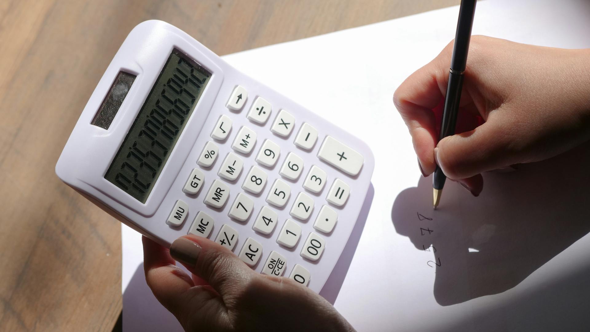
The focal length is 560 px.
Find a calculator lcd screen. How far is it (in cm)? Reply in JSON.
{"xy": [157, 126], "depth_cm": 25.4}
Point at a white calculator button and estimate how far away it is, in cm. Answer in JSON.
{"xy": [340, 156], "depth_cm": 27.4}
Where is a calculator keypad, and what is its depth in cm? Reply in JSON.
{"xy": [273, 191], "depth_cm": 26.5}
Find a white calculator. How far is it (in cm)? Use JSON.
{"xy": [216, 157], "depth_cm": 26.2}
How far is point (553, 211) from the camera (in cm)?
27.7
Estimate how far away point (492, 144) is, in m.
0.24
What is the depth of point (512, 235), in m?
0.28
